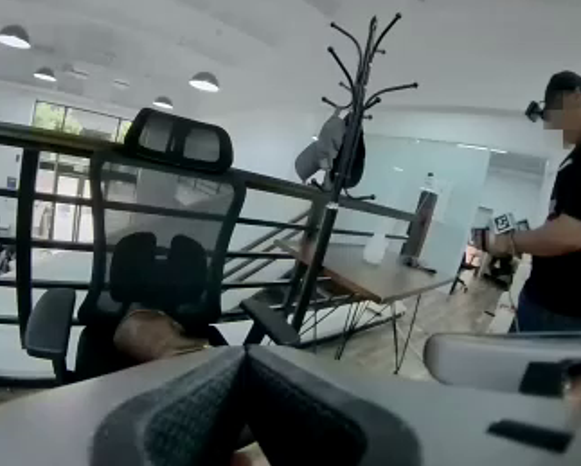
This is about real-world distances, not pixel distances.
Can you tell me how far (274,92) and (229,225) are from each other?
4128 millimetres

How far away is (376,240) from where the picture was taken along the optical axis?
1.328 metres

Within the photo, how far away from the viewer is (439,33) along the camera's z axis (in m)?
2.385

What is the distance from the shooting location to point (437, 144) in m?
3.626

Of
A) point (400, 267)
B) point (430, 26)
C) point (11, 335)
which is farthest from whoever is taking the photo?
point (430, 26)

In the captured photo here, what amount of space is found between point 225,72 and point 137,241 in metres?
4.656

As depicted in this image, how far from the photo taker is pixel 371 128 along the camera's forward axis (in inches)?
154.11

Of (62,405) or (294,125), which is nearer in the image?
(62,405)

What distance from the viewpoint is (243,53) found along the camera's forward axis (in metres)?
3.939

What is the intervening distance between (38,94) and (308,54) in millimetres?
4785

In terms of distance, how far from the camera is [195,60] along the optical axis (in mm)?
3858

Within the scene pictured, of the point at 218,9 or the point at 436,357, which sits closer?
the point at 436,357

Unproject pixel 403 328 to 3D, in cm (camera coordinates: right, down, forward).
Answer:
(104.9, 87.5, 242.9)

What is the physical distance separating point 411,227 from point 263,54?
3.667 meters

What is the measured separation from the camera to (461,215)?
366.4 centimetres

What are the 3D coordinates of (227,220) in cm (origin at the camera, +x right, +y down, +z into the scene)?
(-21.4, -4.2, 90.7)

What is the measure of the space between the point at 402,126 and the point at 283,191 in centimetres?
316.8

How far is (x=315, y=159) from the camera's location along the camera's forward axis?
944mm

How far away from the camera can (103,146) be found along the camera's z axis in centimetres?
66.4

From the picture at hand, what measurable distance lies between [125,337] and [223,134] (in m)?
0.698

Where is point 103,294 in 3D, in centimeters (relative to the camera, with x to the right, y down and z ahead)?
(-54.0, 19.3, 67.6)

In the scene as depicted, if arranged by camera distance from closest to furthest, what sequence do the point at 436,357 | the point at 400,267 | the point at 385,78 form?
the point at 436,357, the point at 400,267, the point at 385,78
